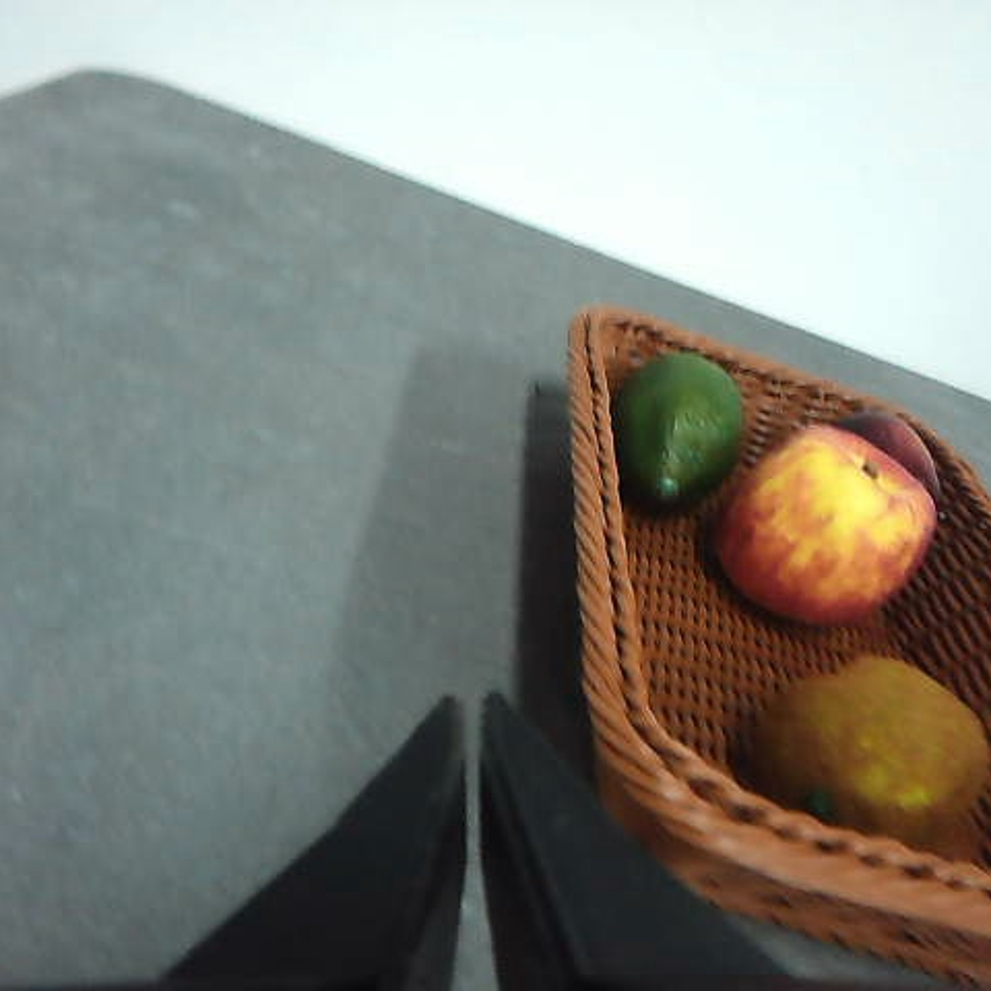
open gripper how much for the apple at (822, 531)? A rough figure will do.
The apple at (822, 531): about 7 centimeters.
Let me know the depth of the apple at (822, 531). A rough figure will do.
About 33 centimeters.
